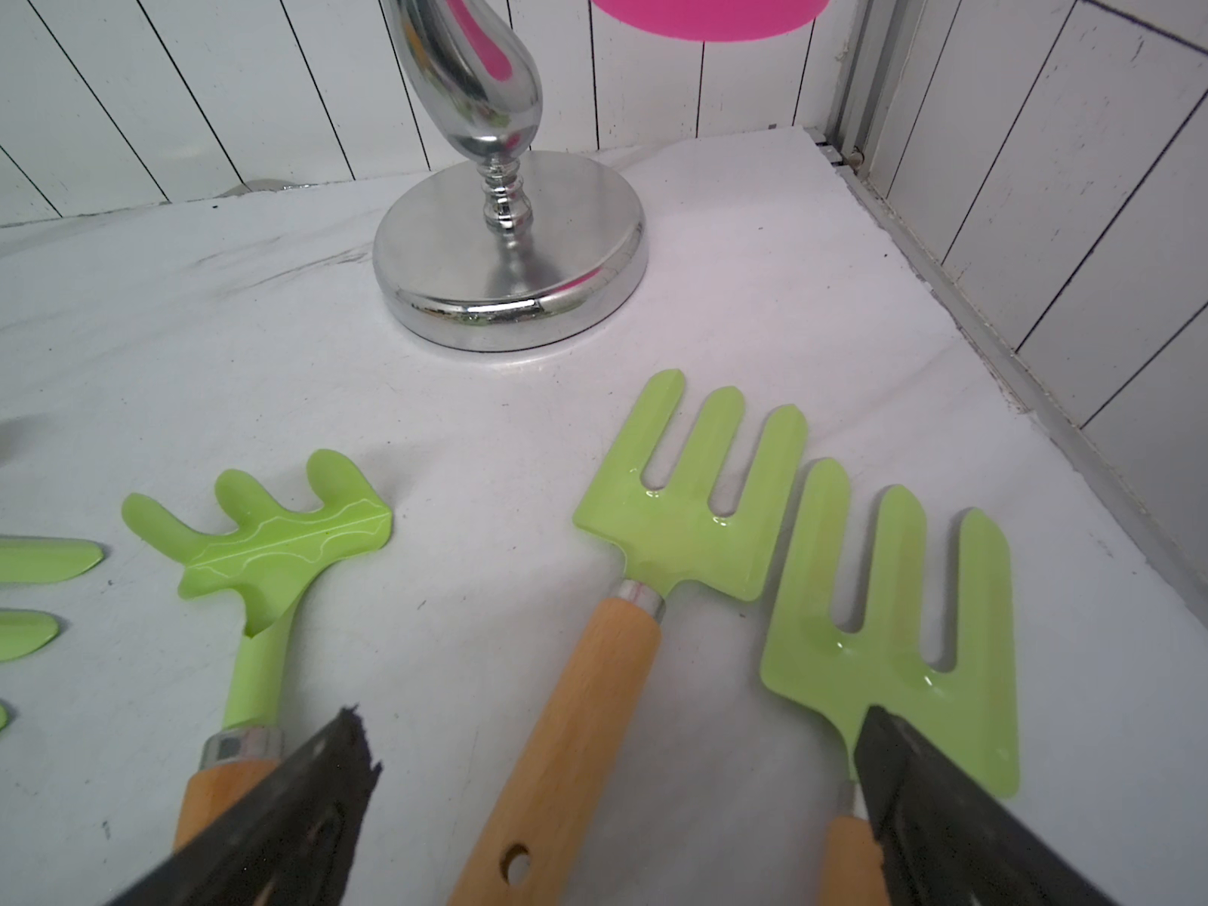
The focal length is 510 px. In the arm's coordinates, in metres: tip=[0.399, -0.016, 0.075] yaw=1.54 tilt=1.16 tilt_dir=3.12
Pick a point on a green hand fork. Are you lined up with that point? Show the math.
Green hand fork: pixel (676, 542)
Spot straight below the gripper: (629, 797)
Offset right in the picture: about 0.018 m
Offset up in the picture: about 0.072 m
Picture right, in the arm's axes = (cos(yaw), sin(yaw)) = (cos(1.54), sin(1.54)) = (0.031, 1.000)
Picture up, in the arm's axes = (-sin(yaw), cos(yaw)) = (-1.000, 0.031)
Move = offset right * picture right + offset up * picture up = 0.018 * (0.031, 1.000) + 0.072 * (-1.000, 0.031) = (-0.071, 0.020) m
Target = tip + move = (0.399, -0.016) + (-0.071, 0.020) = (0.328, 0.004) m
Distance to move = sqrt((-0.071)^2 + 0.020^2) = 0.074 m
Lined up (within 0.02 m)? 0.074 >= 0.02, so no
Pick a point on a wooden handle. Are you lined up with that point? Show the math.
Wooden handle: pixel (545, 806)
Spot straight below the gripper: (629, 797)
Offset right in the picture: about -0.019 m
Offset up in the picture: about -0.005 m
Picture right, in the arm's axes = (cos(yaw), sin(yaw)) = (cos(1.54), sin(1.54)) = (0.031, 1.000)
Picture up, in the arm's axes = (-sin(yaw), cos(yaw)) = (-1.000, 0.031)
Move = offset right * picture right + offset up * picture up = -0.019 * (0.031, 1.000) + (-0.005) * (-1.000, 0.031) = (0.004, -0.019) m
Target = tip + move = (0.399, -0.016) + (0.004, -0.019) = (0.403, -0.035) m
Distance to move = sqrt(0.004^2 + (-0.019)^2) = 0.019 m
Lined up (within 0.02 m)? 0.019 < 0.02, so yes
